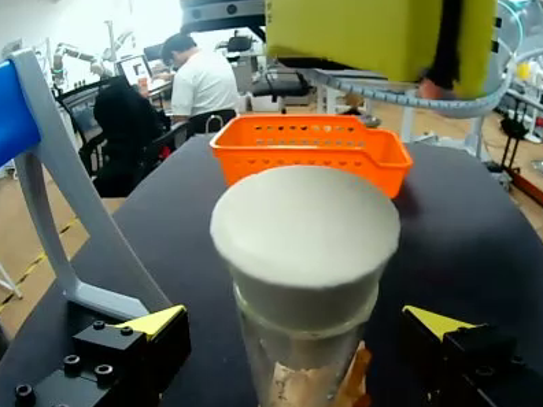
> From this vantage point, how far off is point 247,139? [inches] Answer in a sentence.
From the lens, point 247,139 is about 21 inches away.
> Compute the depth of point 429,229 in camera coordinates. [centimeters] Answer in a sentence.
The range from the camera to point 429,229 is 35 centimeters.
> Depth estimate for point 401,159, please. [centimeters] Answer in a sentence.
The camera is separated from point 401,159 by 42 centimeters.
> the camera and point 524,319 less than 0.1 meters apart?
Nope.
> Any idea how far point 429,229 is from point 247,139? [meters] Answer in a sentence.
The distance of point 429,229 from point 247,139 is about 0.35 meters.
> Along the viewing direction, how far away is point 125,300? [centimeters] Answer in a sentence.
The camera is separated from point 125,300 by 27 centimeters.
